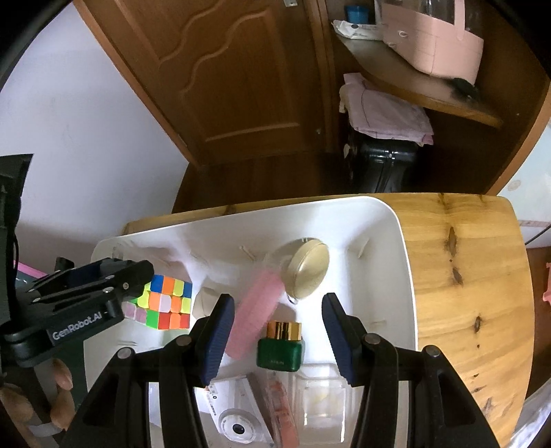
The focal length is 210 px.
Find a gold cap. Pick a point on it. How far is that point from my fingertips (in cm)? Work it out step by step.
Where the fingertips would meet: at (280, 302), depth ~ 12.9 cm
Gold cap: at (278, 330), depth ~ 16.2 cm
Forward = object depth - fingertip depth = 16.2 - 12.9 = 3.3 cm
Right of the fingertips ~ -0.1 cm
Down from the fingertips ~ 3.4 cm
Distance = sqrt(forward**2 + right**2 + down**2) = sqrt(3.3**2 + (-0.1)**2 + 3.4**2) = 4.7 cm
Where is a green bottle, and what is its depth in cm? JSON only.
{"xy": [280, 350], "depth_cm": 15.4}
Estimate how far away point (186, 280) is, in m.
0.237
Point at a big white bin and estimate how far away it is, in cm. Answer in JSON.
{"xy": [368, 276], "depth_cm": 18.6}
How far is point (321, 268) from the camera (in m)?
0.186
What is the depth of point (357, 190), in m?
0.778
